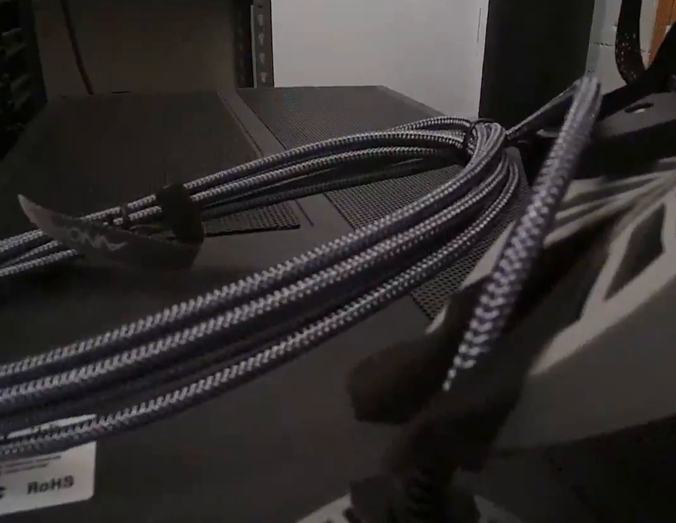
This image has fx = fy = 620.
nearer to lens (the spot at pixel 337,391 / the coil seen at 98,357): The coil seen at 98,357.
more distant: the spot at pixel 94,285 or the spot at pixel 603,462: The spot at pixel 94,285.
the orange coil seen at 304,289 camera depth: Not in frame.
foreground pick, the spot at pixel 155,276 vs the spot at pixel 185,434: The spot at pixel 185,434.
